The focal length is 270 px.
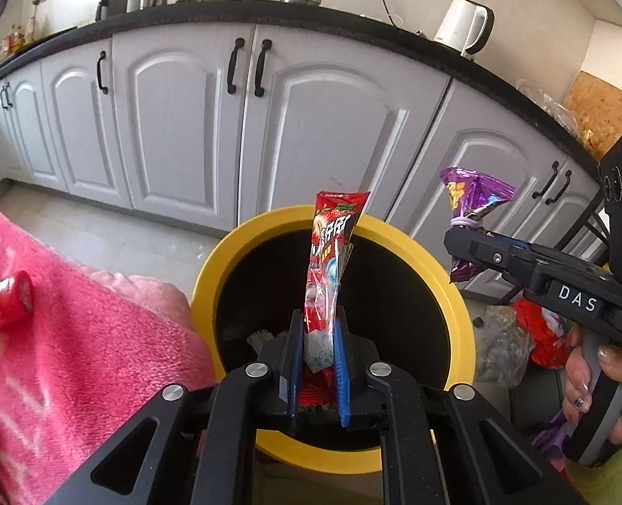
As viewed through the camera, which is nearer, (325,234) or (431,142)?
(325,234)

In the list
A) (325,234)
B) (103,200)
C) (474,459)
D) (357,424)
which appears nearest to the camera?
(474,459)

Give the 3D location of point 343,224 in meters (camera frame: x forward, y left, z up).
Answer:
(0.123, -0.015, 0.013)

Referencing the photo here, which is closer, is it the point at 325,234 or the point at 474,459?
the point at 474,459

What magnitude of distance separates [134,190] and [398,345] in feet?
2.800

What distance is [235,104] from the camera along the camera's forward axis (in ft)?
1.654

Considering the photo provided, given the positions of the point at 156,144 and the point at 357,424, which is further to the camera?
the point at 156,144

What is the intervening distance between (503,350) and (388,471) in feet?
2.939

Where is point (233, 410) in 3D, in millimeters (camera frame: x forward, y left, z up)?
(59, 20, -41)

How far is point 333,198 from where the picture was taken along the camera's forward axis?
13.9 cm

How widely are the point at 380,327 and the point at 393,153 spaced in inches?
14.77

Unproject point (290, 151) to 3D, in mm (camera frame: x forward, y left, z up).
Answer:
(579, 47, 227)

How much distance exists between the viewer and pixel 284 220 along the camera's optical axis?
285mm

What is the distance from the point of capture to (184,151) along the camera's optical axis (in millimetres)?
605

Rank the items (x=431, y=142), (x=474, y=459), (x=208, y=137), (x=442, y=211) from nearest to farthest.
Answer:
1. (x=474, y=459)
2. (x=431, y=142)
3. (x=208, y=137)
4. (x=442, y=211)

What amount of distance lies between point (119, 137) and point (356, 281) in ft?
2.437

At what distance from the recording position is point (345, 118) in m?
0.503

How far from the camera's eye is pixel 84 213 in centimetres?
82.2

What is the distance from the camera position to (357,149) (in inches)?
21.68

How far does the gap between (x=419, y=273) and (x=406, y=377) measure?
246 mm

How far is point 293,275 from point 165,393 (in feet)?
0.927

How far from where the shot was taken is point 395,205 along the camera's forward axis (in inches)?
25.39

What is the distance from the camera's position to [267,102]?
0.495m
